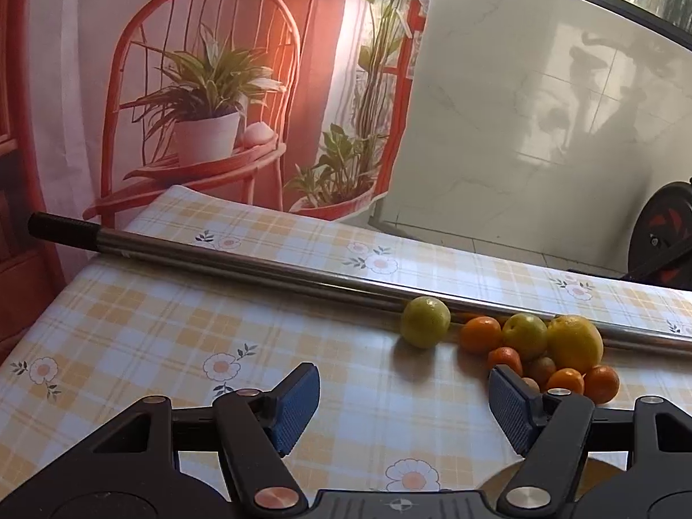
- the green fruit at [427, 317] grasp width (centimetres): 4.3
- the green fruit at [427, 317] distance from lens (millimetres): 376
